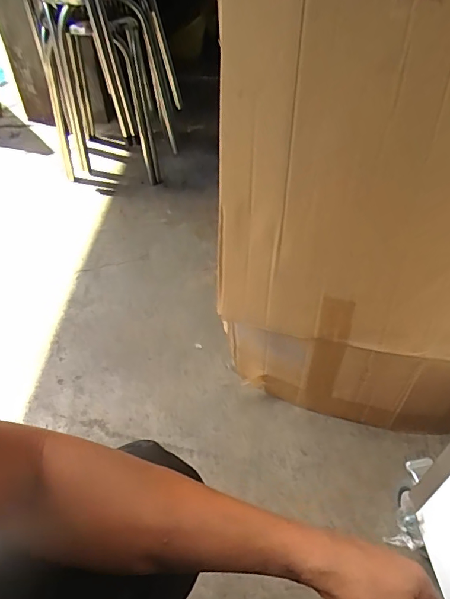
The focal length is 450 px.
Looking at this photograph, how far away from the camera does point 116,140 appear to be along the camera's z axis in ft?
5.306

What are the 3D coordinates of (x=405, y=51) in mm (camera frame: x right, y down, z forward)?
(200, -274, 514)

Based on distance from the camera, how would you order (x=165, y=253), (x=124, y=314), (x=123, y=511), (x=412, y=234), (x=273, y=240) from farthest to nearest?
(x=165, y=253), (x=124, y=314), (x=273, y=240), (x=412, y=234), (x=123, y=511)

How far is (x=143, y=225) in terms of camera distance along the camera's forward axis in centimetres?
133.3

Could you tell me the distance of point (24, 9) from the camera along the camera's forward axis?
1304 mm

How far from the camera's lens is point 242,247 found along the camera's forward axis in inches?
28.31

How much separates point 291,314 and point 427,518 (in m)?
0.348

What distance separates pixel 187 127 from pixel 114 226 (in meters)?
0.564

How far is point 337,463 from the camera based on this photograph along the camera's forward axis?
822 mm

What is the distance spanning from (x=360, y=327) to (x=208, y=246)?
639 millimetres

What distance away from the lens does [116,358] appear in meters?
0.998

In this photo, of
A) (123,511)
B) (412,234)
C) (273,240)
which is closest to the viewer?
(123,511)

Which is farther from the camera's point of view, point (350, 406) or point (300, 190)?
point (350, 406)

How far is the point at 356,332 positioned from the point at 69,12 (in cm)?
104.4

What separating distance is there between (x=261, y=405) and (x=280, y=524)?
535 mm

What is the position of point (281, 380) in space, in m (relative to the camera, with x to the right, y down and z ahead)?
(0.109, 0.158, 0.863)

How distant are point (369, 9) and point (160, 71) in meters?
1.044

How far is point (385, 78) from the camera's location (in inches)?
21.08

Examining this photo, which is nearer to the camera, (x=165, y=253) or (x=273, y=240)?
(x=273, y=240)

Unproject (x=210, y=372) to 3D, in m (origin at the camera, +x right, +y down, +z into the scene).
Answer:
(-0.031, 0.155, 0.940)

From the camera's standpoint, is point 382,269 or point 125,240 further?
point 125,240

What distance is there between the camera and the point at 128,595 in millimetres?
412

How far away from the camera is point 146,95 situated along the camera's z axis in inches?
62.77
